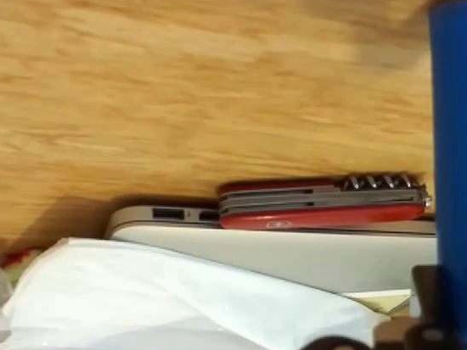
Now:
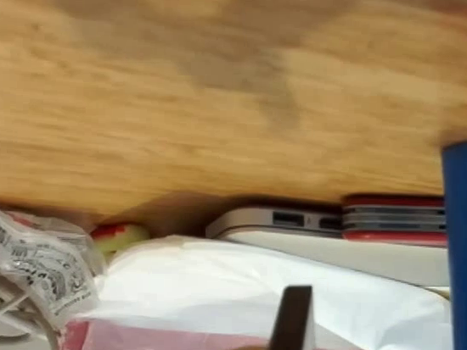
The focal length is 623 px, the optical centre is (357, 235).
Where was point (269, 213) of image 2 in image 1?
[149, 209]
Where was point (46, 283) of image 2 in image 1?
out of view
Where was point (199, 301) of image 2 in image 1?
[116, 324]
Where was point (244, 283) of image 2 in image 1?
[150, 296]
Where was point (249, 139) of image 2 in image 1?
[96, 121]
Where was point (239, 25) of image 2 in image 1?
out of view
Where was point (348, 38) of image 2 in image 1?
out of view
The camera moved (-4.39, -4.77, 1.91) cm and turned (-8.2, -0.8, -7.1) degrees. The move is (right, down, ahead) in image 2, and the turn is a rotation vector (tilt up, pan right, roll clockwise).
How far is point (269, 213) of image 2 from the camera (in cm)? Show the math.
Same point in image 1: (149, 209)
Lens distortion: small
With the camera's turn undone = (149, 209) rotated by (8.2, 0.8, 7.1) degrees = (165, 93)
Disparity in y = 93 − 213 = -120 px
Pixels from centre = 93 − 235 = -142 px
Depth = (focal length × move down − pixels from centre × move ahead) / disparity = (623 × (-4.77) − (-142) × 1.91) / (-120) = (-2971.71 − (-271.22)) / (-120) = -2700.49 / (-120) = 22.5 cm
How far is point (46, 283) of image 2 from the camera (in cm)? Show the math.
Same point in image 1: out of view, so can't triangulate
Estimated depth ≈ 27.6 cm
